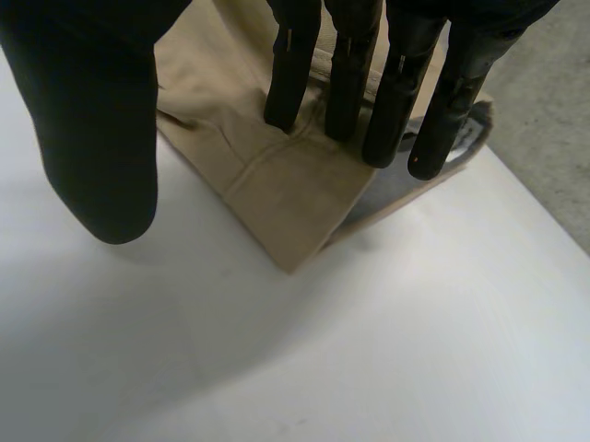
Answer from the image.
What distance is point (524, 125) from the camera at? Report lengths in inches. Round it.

20 in

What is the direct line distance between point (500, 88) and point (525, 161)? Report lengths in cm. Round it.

11 cm

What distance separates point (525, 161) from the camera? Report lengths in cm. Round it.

51 cm

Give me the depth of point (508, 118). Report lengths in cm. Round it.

52 cm

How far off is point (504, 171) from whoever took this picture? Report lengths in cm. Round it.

51 cm

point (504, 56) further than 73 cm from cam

no

